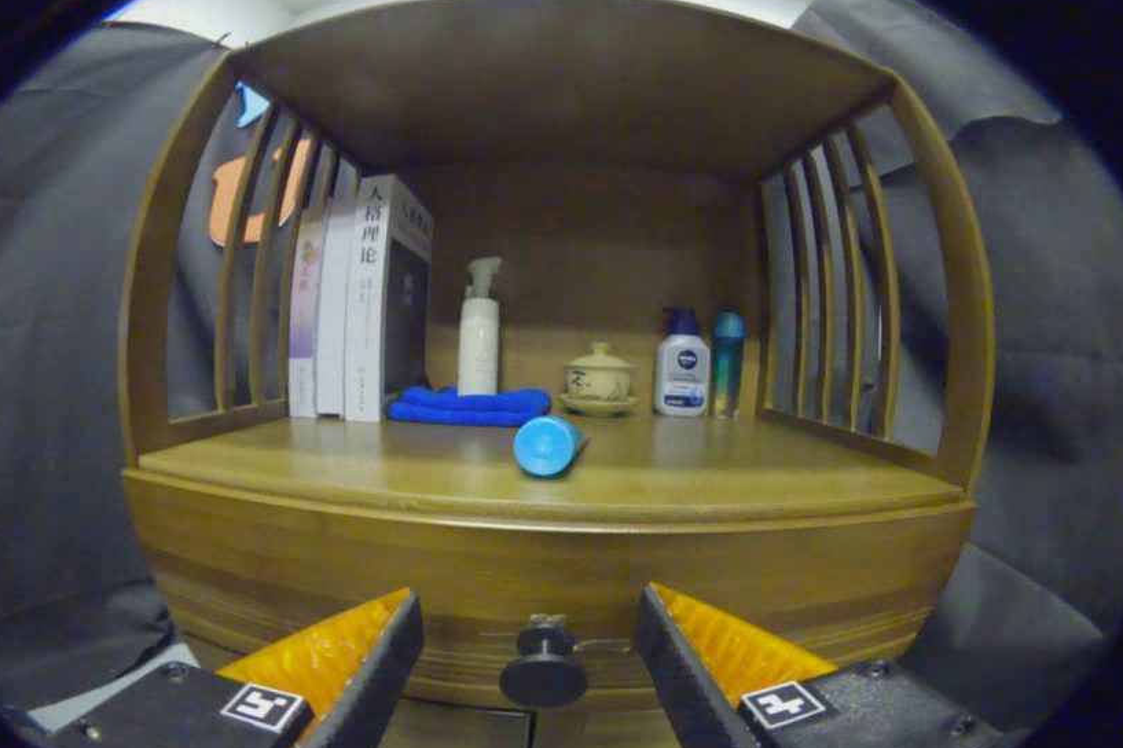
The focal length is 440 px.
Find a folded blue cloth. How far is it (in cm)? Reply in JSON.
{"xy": [469, 404], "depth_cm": 38.7}
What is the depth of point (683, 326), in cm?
47.6
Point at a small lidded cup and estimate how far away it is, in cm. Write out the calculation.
Location: (599, 377)
Edge pixels: (565, 374), (634, 385)
Apparent size = sqrt((634 - 565)^2 + (385 - 374)^2) = 70 px
Physical size ≈ 7.3 cm
Depth = focal length * physical size / apparent size = 440 * 7.3 / 70 = 45.9 cm
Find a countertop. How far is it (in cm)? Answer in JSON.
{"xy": [740, 479], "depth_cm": 22.7}
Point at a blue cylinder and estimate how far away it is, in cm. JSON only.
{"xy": [547, 447], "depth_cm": 22.3}
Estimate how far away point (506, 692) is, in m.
0.146
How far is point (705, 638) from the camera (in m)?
0.105
